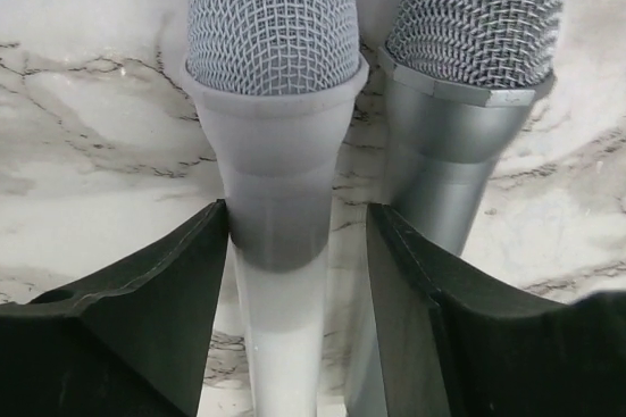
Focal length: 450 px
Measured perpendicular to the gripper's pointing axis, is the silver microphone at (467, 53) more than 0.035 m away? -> yep
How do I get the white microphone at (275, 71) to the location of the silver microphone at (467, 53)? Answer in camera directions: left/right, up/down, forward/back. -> 0.047 m to the right, 0.005 m up, 0.004 m forward
